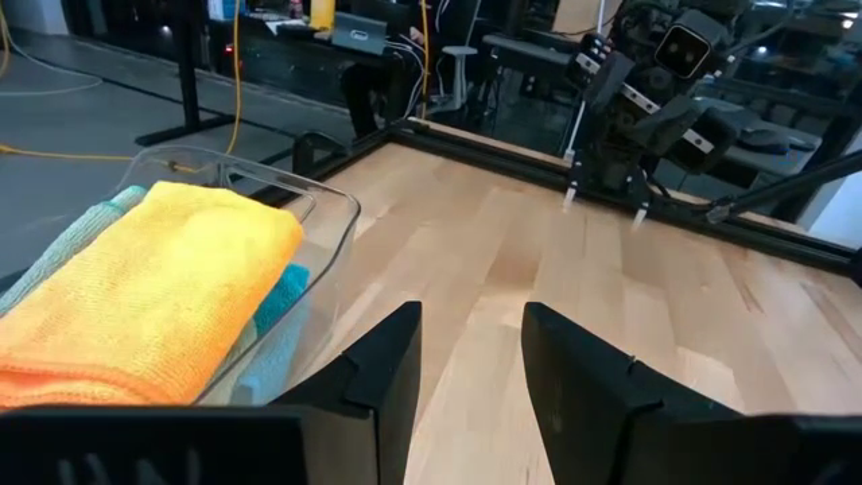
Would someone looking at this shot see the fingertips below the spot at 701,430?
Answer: no
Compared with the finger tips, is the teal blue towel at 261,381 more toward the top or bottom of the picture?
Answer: bottom
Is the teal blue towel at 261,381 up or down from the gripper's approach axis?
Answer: down
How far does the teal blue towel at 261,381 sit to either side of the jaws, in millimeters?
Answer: left: 109mm
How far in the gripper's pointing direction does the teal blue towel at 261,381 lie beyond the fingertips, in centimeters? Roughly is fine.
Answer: about 11cm
